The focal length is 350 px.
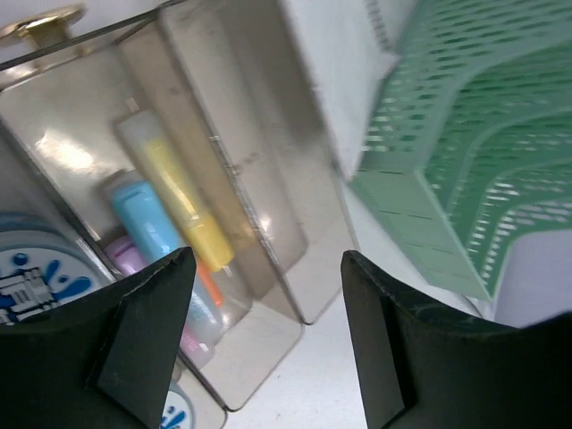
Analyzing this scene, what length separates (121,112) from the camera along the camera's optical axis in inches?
8.30

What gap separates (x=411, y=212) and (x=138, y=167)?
0.859 ft

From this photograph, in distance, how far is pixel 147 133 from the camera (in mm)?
212

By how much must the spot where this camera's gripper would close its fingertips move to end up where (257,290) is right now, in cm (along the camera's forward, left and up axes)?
(15.8, 1.3, -4.6)

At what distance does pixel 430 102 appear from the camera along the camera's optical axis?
1.046ft

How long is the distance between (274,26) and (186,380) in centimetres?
26.2

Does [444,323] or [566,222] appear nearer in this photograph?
[444,323]

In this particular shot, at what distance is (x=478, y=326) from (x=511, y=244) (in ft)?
1.79

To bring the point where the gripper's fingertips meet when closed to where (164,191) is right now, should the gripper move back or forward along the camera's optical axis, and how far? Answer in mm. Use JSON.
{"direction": "forward", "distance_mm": 71}

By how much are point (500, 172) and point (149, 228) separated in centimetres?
48.0

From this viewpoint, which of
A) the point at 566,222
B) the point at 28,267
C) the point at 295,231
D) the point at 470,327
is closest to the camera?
the point at 470,327

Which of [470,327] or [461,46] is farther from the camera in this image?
[461,46]

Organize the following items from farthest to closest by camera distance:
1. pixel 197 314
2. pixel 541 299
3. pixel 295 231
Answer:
pixel 541 299 > pixel 295 231 > pixel 197 314

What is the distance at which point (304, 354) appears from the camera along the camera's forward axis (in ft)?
1.20

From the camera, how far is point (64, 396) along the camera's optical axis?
0.07 metres

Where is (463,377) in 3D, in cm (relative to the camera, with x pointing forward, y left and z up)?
(5.4, -2.9, -2.5)

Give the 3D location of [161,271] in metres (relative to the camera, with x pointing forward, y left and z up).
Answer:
(0.115, 0.039, -0.018)

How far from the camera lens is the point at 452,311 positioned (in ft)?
0.27

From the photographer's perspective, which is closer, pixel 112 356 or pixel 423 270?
pixel 112 356

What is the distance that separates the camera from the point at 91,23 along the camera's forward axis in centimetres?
19.3

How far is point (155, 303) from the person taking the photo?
107 millimetres

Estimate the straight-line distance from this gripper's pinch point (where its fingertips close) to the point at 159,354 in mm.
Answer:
57

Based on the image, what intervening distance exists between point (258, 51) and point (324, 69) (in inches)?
2.41

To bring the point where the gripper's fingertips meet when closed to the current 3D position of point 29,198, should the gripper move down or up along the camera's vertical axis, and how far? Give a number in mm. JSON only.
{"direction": "up", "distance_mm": 27}

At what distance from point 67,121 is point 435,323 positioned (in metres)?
0.21

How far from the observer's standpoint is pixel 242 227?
0.23 metres

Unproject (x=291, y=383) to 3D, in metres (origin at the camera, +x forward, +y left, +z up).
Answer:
(0.359, -0.013, -0.171)
